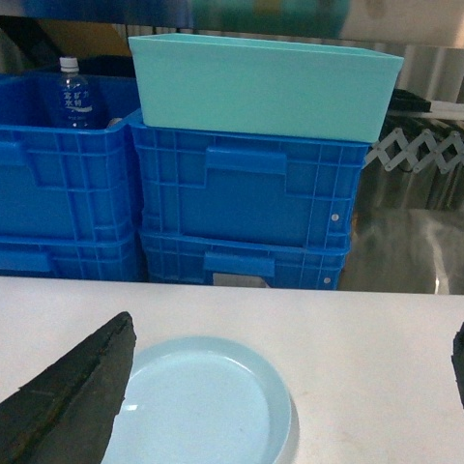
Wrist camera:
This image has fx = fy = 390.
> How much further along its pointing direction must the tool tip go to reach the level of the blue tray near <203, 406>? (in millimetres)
Looks like 166 millimetres.
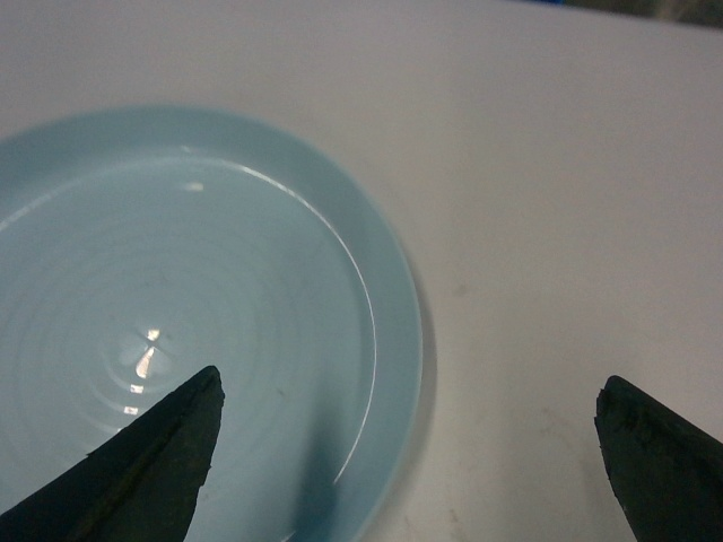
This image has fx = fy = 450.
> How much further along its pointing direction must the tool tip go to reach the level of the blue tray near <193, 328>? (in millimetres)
Looks like 55 millimetres.
